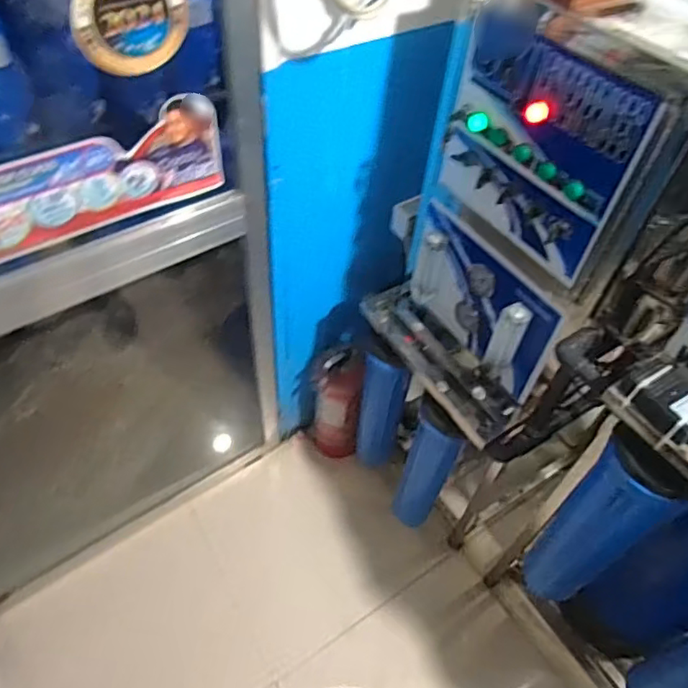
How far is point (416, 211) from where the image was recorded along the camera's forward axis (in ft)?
3.729

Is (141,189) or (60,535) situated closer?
(141,189)

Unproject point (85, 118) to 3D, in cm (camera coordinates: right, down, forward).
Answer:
(-72.8, -63.6, 151.7)

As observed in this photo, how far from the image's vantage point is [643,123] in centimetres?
67.2

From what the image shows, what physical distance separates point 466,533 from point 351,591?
368mm

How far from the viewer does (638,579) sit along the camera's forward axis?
1.307 m

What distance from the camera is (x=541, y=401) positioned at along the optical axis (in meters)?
1.081

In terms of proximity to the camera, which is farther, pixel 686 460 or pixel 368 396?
pixel 368 396

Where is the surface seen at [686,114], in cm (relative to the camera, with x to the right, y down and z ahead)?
(38.6, -26.1, 63.4)

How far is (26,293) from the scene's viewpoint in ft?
2.961

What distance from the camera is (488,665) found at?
1.527 meters

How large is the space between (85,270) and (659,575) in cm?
127.8

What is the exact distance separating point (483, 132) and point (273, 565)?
47.57 inches

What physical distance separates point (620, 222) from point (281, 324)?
0.806 metres

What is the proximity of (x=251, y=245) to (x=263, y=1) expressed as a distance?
1.501ft

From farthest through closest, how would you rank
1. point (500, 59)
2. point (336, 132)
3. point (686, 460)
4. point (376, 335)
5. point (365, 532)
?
1. point (365, 532)
2. point (376, 335)
3. point (336, 132)
4. point (500, 59)
5. point (686, 460)

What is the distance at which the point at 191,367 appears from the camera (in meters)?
1.939

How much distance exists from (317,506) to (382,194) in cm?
90.0

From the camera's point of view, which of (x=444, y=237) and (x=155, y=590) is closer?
(x=444, y=237)

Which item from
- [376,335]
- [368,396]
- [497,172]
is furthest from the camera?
[368,396]

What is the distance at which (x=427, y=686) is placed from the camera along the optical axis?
145.7 cm

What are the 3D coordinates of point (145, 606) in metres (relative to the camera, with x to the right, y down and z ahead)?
(-0.511, 0.662, 1.519)

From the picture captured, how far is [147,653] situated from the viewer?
146.1cm
